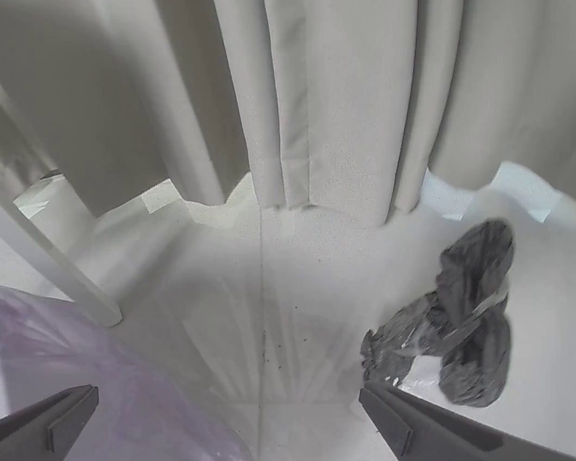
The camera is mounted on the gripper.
Q: For the surface at (331,275) and the surface at (265,115), which is farther from the camera?
A: The surface at (331,275) is the farther one.
Q: Quick one: depth of the surface at (135,177) in meters? Roughly is fine.
A: 0.42 meters.
Q: Which one is less deep in the scene, the surface at (415,176) or the surface at (357,83)?
A: I'd say the surface at (357,83).
Q: How far is the surface at (69,177) from where the picture was taken in meters? Roughly is fine.
A: Approximately 0.34 meters.
Q: Tell me the distance between the camera and the surface at (172,128). Answer in meters. Roughly is fine.
A: Depth: 0.32 meters.
